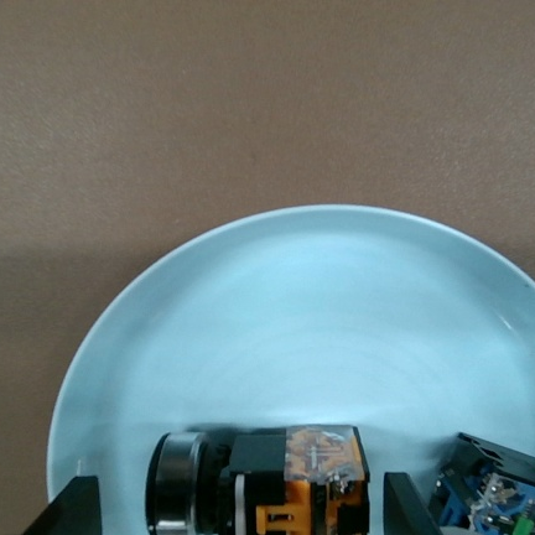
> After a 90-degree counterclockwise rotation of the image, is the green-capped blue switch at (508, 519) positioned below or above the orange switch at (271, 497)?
above
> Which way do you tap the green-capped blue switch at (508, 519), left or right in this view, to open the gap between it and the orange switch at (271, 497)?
right
